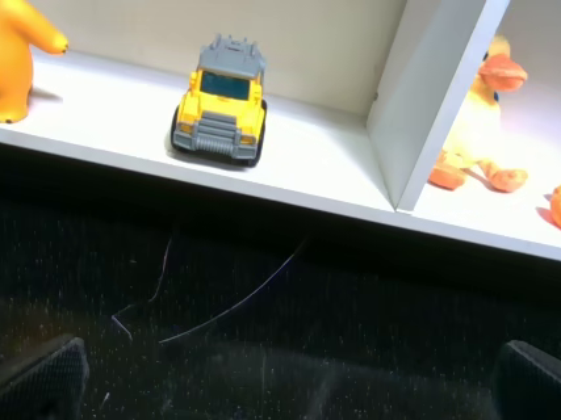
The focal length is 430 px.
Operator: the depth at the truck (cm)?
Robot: 27.3 cm.
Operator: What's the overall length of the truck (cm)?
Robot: 7.9 cm.
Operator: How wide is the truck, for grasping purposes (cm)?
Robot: 5.3 cm.
